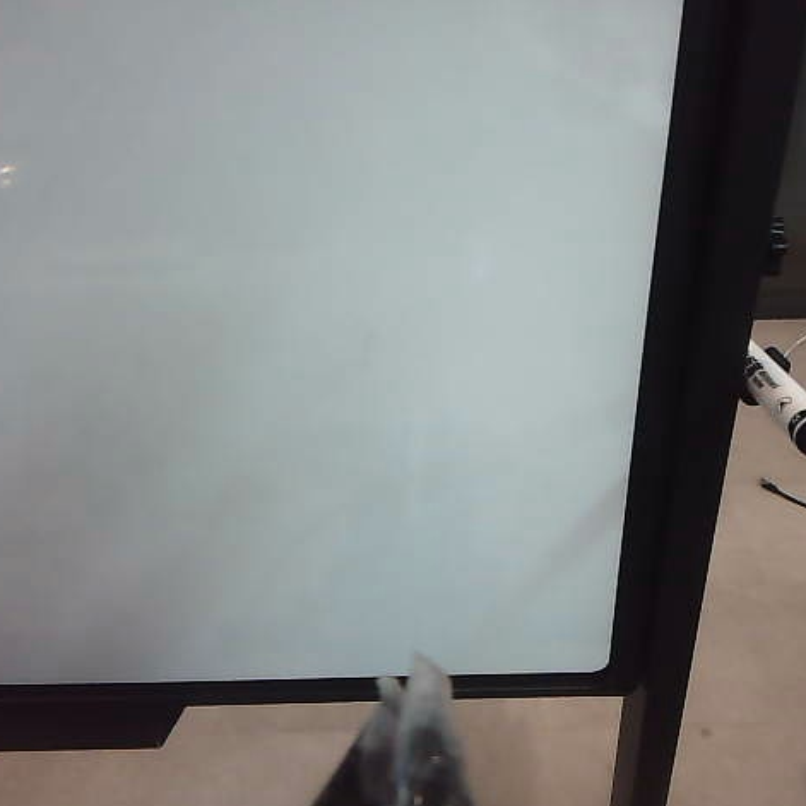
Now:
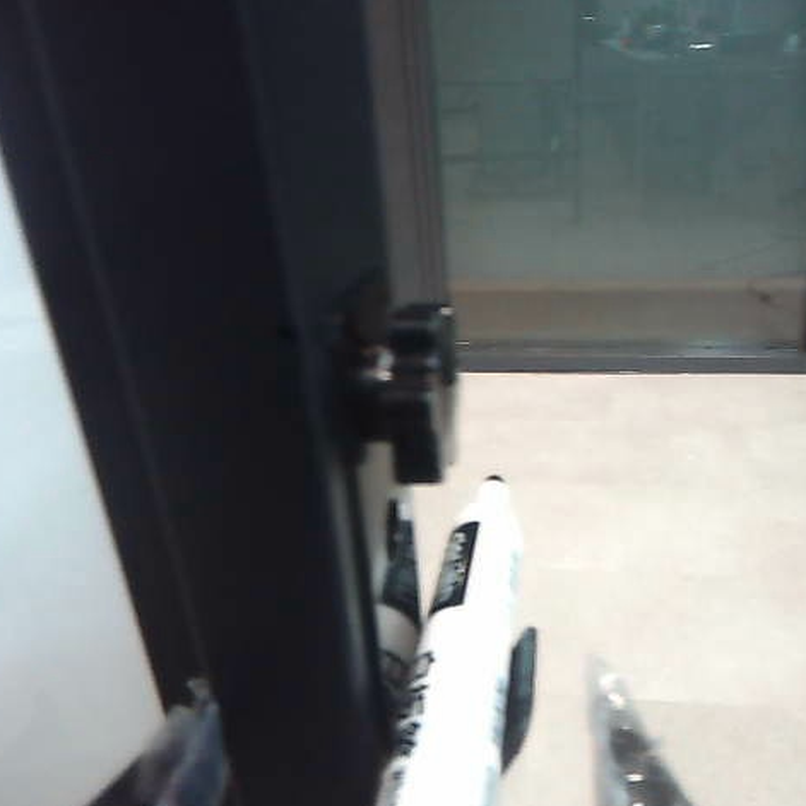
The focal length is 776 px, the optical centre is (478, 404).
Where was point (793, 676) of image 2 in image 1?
[721, 559]
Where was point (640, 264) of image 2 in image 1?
hidden
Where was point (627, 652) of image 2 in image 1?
hidden
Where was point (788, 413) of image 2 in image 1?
hidden
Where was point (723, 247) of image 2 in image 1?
hidden
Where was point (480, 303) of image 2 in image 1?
hidden
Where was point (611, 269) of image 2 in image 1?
hidden
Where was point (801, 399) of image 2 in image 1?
hidden
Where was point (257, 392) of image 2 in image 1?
[751, 235]
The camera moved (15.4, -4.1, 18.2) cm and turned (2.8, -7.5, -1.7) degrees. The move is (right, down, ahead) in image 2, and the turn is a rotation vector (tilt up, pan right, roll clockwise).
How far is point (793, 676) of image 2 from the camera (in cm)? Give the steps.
In image 1: (721, 559)
Lens distortion: small
Without the rotation = (721, 559) rotated by (-2.8, 7.5, 1.7) degrees = (836, 617)
Shift in y = 617 − 676 = -59 px
Pixels from centre = 617 − 404 = 213 px
Depth = (focal length × move down − pixels from centre × move ahead) ÷ shift = (776 × (-4.1) − 213 × 18.2) ÷ (-59) = (-3181.6 − 3876.6) ÷ (-59) = -7058.2 ÷ (-59) = 119.6 cm
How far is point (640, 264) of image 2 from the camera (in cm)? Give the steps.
In image 1: hidden, so can't triangulate
Depth ≈ 214.9 cm
